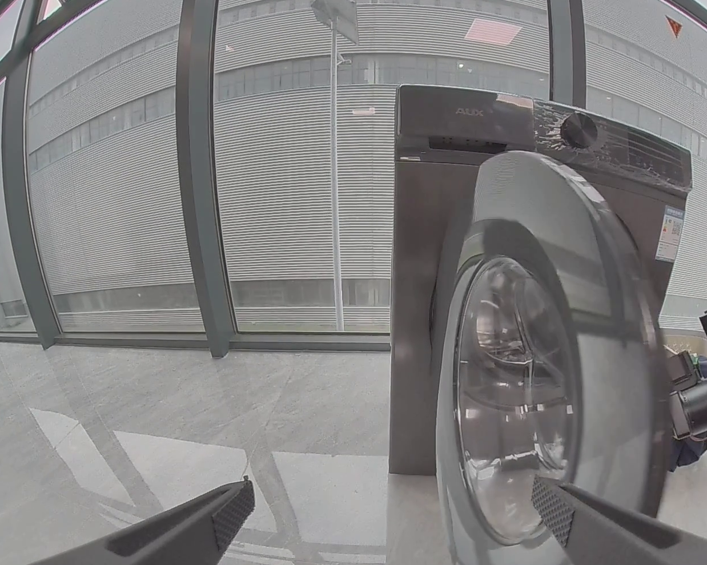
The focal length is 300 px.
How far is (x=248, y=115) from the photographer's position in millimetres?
1164

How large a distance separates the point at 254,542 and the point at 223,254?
115.6cm

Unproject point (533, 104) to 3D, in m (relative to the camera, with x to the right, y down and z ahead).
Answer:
(0.270, -0.292, 0.390)

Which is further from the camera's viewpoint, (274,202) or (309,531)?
(274,202)

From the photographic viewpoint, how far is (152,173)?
1.240m

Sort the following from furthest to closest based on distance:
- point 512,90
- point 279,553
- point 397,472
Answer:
1. point 512,90
2. point 397,472
3. point 279,553

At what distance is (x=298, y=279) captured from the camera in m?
1.338

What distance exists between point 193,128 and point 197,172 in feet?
0.582

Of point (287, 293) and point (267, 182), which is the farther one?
point (287, 293)

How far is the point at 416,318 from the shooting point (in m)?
0.516

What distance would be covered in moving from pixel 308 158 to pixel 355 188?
229 mm

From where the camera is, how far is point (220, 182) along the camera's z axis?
125.1 centimetres

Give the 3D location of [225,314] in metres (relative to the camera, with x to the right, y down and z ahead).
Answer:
(-0.605, 0.138, 1.355)

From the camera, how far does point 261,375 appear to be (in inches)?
45.75

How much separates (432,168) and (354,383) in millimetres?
858

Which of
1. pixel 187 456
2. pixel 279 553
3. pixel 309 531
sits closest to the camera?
pixel 279 553

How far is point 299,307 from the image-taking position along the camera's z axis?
54.17 inches

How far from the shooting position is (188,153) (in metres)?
1.084

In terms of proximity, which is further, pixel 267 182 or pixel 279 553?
pixel 267 182

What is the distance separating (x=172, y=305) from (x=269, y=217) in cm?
69.5

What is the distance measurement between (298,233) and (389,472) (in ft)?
3.239

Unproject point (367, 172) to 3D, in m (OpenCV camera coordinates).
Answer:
(0.050, -0.443, 1.179)

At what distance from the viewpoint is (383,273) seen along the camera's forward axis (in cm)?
128.4
